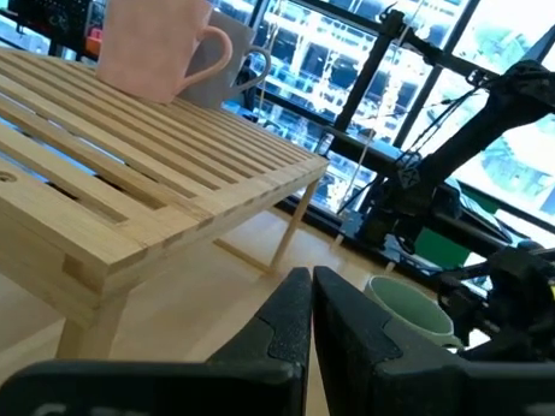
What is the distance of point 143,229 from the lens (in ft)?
0.459

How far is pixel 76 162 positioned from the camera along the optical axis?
0.179m

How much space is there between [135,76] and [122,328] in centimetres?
21.9

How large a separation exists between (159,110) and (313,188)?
0.210 m

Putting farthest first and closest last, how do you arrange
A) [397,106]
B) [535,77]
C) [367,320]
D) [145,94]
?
1. [397,106]
2. [535,77]
3. [145,94]
4. [367,320]

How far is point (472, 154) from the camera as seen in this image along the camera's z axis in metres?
0.635

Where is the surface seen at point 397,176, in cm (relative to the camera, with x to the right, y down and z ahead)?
(22.1, -5.9, 72.2)

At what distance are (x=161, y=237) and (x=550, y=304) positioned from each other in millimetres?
404

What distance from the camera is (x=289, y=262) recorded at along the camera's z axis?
0.587 m

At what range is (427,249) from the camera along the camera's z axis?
1238mm

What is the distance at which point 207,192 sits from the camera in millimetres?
202

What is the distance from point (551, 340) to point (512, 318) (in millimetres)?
50

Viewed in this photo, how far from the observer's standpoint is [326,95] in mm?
3201

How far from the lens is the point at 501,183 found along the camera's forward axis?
3138mm

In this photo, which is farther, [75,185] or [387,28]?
[387,28]

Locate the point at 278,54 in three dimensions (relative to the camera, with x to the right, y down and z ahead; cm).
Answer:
(0.7, -127.1, 324.0)

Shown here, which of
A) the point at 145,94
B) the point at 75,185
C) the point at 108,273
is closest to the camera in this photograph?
the point at 108,273

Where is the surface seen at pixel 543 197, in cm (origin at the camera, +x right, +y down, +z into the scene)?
(208.9, -8.0, 306.8)

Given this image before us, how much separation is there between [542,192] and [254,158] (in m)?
3.456

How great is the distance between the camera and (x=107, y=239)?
0.124 meters

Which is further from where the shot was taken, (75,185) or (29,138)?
(29,138)

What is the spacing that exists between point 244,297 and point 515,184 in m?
3.301

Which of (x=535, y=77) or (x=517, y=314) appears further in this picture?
(x=535, y=77)
